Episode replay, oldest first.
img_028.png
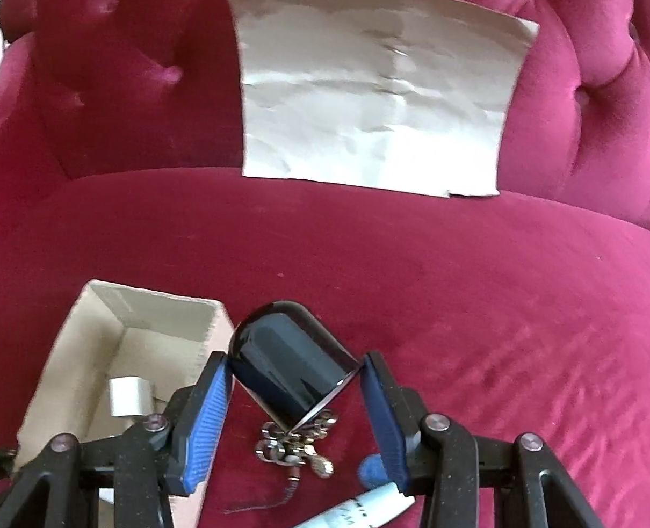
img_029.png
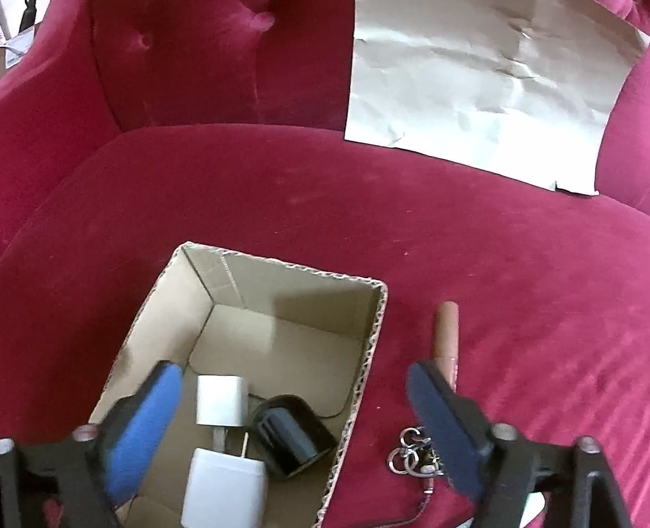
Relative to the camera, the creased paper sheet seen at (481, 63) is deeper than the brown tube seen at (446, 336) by 6.4 cm.
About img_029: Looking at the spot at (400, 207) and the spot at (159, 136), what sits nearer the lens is the spot at (400, 207).
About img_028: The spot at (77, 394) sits 18.4 cm from the camera.
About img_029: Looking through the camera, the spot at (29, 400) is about 17.6 cm away.
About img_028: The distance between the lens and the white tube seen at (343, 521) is 15.3 cm.
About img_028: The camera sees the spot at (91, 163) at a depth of 43.4 cm.
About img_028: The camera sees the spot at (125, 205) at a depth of 36.6 cm.
